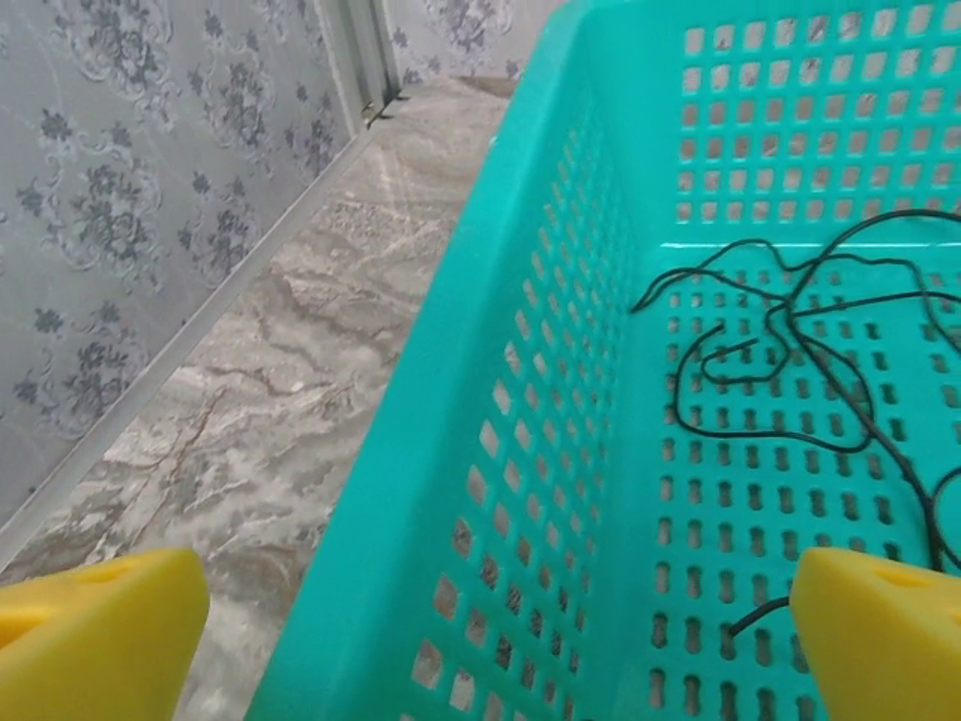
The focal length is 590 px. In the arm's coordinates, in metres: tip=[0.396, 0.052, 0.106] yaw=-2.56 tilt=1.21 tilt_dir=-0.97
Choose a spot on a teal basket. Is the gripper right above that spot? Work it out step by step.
Teal basket: pixel (542, 552)
Where the gripper would land: (502, 618)
Offset right in the image ≈ 0.009 m
Offset up in the image ≈ 0.023 m
Image right, in the arm's axes = (cos(yaw), sin(yaw)) = (cos(-2.56), sin(-2.56)) = (-0.836, -0.549)
Image up, in the arm's axes = (-sin(yaw), cos(yaw)) = (0.549, -0.836)
Move = offset right × image right + offset up × image up = 0.009 × (-0.836, -0.549) + 0.023 × (0.549, -0.836) = (0.005, -0.024) m
New position = tip + move = (0.396, 0.052) + (0.005, -0.024) = (0.401, 0.028) m
Length of the move = √(0.005² + (-0.024)²) = 0.025 m
Lined up (within 0.02 m)? 0.025 ≥ 0.02, so no
